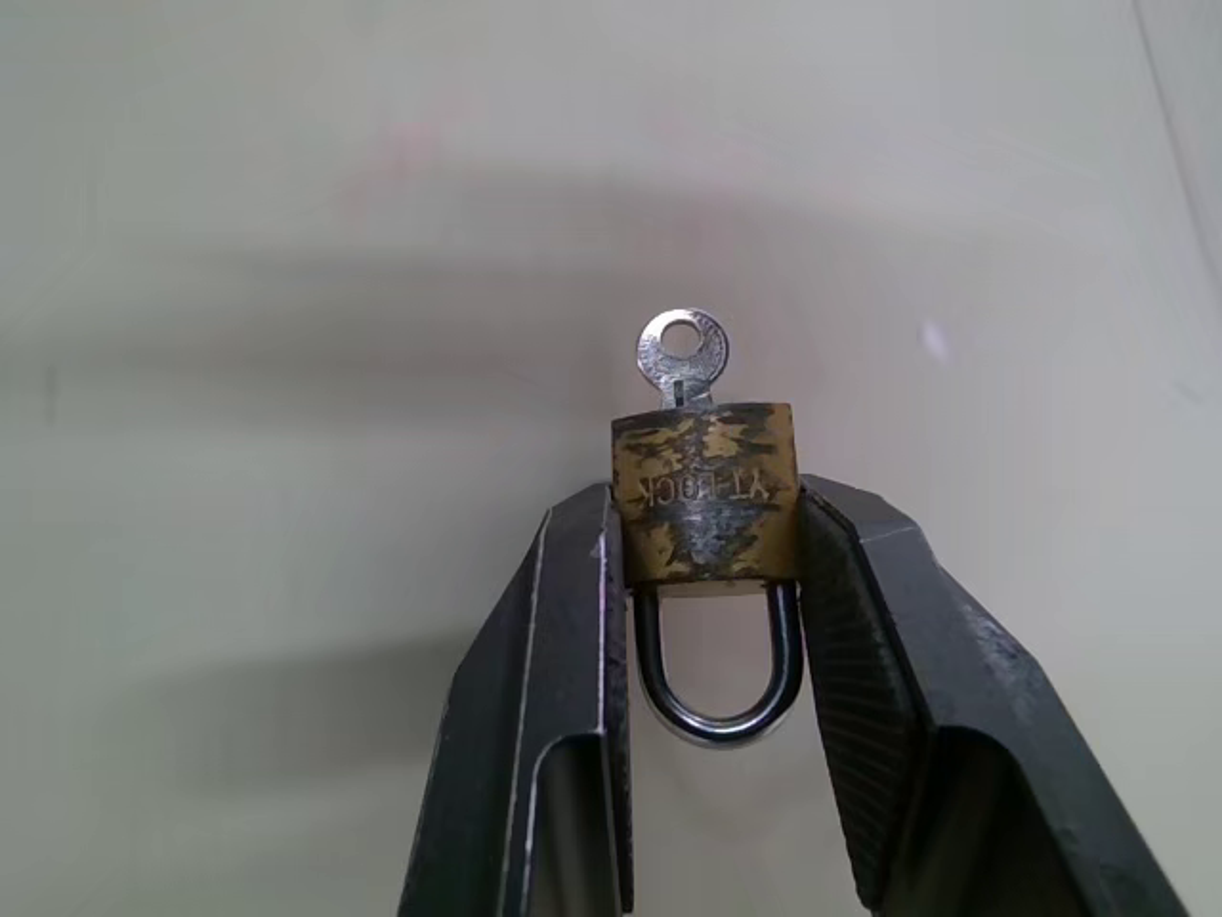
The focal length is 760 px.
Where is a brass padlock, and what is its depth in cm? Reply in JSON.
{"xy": [707, 486], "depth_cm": 9.0}
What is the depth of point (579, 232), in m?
0.124
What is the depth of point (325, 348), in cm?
10.7
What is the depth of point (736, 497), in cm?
9.0
